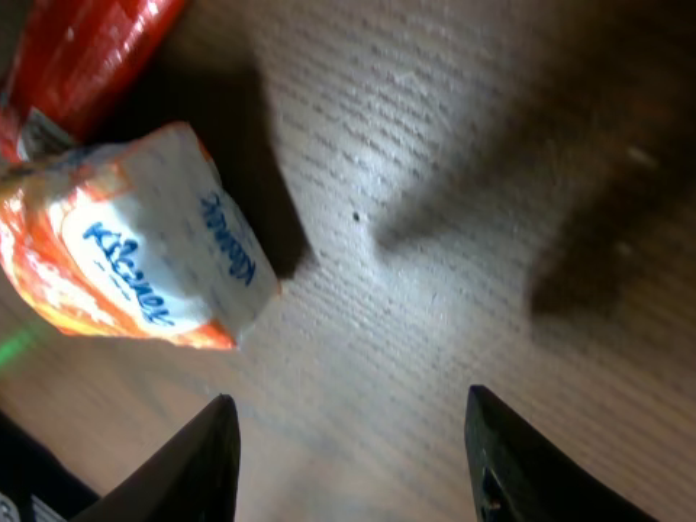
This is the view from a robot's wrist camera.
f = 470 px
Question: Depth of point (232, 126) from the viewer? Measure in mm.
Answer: It's roughly 115 millimeters from the lens.

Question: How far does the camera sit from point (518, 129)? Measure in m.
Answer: About 0.09 meters from the camera.

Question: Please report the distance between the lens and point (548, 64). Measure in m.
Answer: It's about 0.08 meters away.

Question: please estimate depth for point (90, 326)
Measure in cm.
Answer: It's roughly 12 centimeters from the lens.

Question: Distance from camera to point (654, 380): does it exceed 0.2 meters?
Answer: No.

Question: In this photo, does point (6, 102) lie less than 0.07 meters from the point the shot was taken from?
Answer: No.

